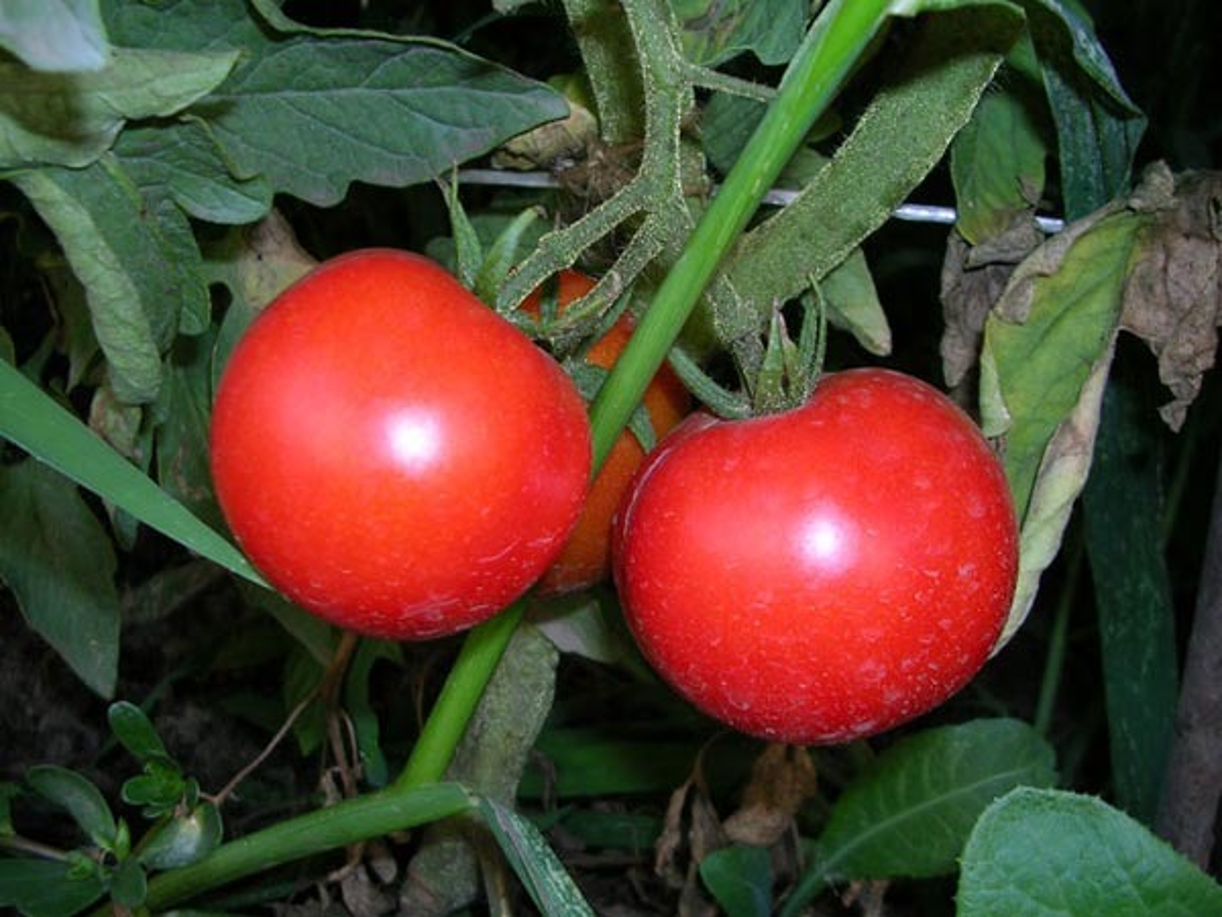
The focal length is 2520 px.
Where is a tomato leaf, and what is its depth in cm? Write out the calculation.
Location: (1053, 378)
Edge pixels: (1005, 638), (1082, 223)
Apparent span = √((1082 − 1005)² + (638 − 223)²) = 422 px
Physical span ≈ 8.0 cm
Distance = focal length × physical span / apparent span = 2520 × 8.0 / 422 = 47.8 cm
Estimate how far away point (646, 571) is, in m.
0.430
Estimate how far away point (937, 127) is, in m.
0.453
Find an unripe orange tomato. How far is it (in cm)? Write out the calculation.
Location: (620, 459)
Edge pixels: (591, 280), (595, 581)
Apparent span = √((595 − 591)² + (581 − 280)²) = 301 px
Physical span ≈ 5.6 cm
Distance = focal length × physical span / apparent span = 2520 × 5.6 / 301 = 46.9 cm
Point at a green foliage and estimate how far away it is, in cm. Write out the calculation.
Location: (923, 801)
Edge pixels: (785, 905), (1033, 732)
Apparent span = √((1033 − 785)² + (905 − 732)²) = 302 px
Physical span ≈ 7.0 cm
Distance = focal length × physical span / apparent span = 2520 × 7.0 / 302 = 58.4 cm
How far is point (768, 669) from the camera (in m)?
0.420
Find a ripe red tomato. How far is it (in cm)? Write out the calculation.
Location: (819, 561)
Edge pixels: (628, 618), (1011, 504)
Apparent span = √((1011 − 628)² + (618 − 504)²) = 400 px
Physical span ≈ 6.7 cm
Distance = focal length × physical span / apparent span = 2520 × 6.7 / 400 = 42.2 cm
